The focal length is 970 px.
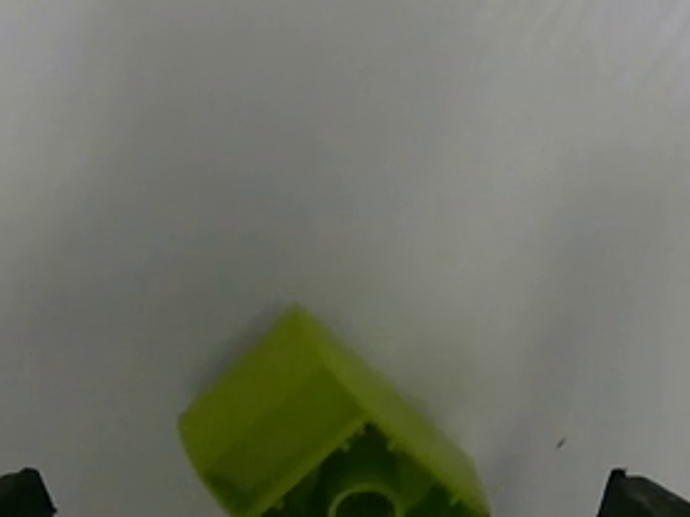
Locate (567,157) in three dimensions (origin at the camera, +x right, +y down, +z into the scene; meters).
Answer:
(0.038, -0.017, 0.169)

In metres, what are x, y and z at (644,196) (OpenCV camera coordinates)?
(0.053, -0.011, 0.172)

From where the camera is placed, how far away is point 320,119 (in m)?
0.16

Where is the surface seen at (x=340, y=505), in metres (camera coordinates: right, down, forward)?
(-0.001, 0.044, 0.171)

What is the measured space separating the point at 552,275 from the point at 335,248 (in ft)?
0.13

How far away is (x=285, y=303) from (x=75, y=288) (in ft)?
0.12

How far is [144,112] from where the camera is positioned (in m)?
0.16

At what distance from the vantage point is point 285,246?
0.561ft

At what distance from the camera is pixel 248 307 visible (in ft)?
0.57

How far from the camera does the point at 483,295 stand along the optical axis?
17.6cm

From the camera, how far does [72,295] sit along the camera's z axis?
0.563 ft

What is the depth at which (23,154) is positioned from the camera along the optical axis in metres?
0.16

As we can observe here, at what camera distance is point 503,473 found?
0.620 ft

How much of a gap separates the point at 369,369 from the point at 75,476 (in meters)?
0.06

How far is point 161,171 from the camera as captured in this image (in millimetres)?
165

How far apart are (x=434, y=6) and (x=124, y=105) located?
5.2cm

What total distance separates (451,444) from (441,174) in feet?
0.17

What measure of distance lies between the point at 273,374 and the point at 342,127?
0.142 ft
